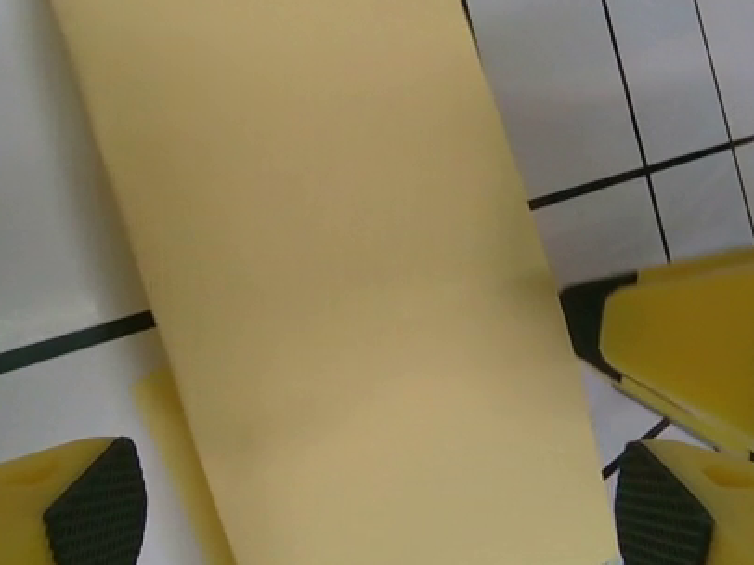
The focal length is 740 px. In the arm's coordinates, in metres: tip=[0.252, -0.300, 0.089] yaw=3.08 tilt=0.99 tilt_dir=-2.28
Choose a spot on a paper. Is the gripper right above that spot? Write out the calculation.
Paper: pixel (296, 125)
Where the gripper would land: (114, 446)
Offset right in the image ≈ 0.027 m
Offset up in the image ≈ 0.071 m
Image right, in the arm's axes = (cos(yaw), sin(yaw)) = (cos(3.08), sin(3.08)) = (-0.998, 0.062)
Image up, in the arm's axes = (-sin(yaw), cos(yaw)) = (-0.062, -0.998)
Move = offset right · image right + offset up · image up = 0.027 · (-0.998, 0.062) + 0.071 · (-0.062, -0.998) = (-0.031, -0.069) m
New position = tip + move = (0.252, -0.300) + (-0.031, -0.069) = (0.221, -0.369) m
Distance to move = √((-0.031)² + (-0.069)²) = 0.076 m
Lined up (within 0.02 m)? 0.076 ≥ 0.02, so no
